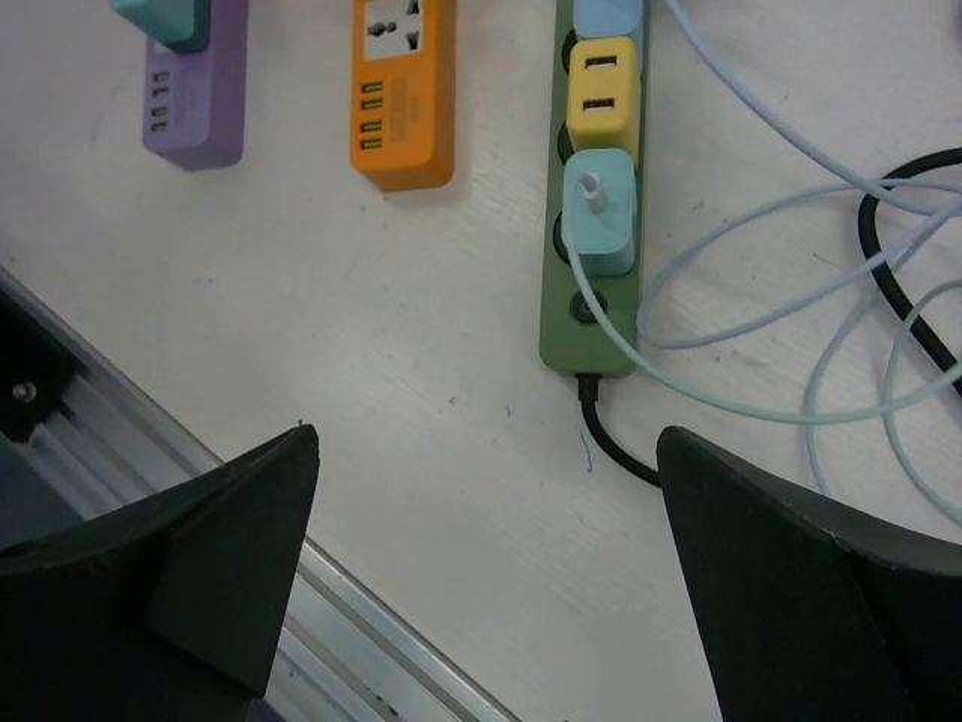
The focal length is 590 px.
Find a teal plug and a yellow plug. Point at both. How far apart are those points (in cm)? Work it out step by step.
Teal plug: at (598, 211), depth ~ 22.9 cm
Yellow plug: at (603, 81), depth ~ 23.0 cm
Gap across the image ~ 5.1 cm
Depth gap = 23.0 - 22.9 = 0.1 cm
Straight-line distance = sqrt(gap across the image**2 + depth gap**2) = sqrt(5.1**2 + 0.1**2) = 5.1 cm
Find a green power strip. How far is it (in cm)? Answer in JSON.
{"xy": [576, 346], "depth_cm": 27.4}
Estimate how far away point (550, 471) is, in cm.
30.4
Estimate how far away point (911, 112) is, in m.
0.27
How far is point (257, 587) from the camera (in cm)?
11.0
